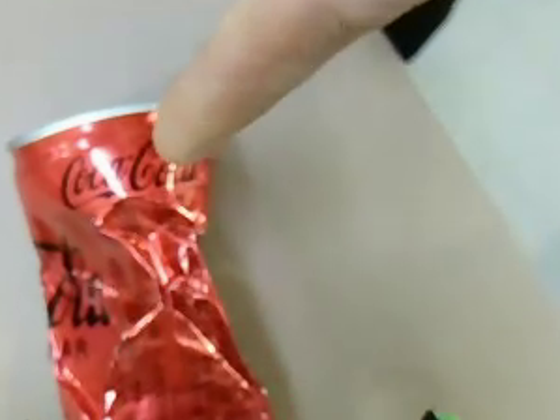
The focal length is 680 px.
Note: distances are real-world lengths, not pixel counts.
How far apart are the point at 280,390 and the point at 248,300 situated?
1.04 inches

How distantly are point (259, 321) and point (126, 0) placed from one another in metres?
0.099

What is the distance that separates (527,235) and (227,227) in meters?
1.024

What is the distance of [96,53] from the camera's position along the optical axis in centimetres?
18.9

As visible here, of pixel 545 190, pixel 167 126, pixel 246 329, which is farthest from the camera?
pixel 545 190

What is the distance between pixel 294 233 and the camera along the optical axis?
18.8 centimetres

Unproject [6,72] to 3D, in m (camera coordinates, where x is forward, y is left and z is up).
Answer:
(0.187, 0.079, 0.041)

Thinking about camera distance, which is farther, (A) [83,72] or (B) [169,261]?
(A) [83,72]

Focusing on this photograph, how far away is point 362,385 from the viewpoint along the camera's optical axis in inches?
7.34

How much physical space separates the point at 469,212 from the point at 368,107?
4.1 cm

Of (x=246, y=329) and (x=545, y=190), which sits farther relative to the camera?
(x=545, y=190)

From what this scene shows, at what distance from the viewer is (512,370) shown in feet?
0.622

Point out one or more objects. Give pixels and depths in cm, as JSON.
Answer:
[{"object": "can", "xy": [158, 398], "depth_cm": 14.4}]

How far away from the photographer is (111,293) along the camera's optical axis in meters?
0.147

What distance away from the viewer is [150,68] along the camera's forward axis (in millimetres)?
189

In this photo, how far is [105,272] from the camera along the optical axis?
14.6cm

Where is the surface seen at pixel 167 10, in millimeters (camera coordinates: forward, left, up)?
(191, 31, 58)

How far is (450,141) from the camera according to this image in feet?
0.633
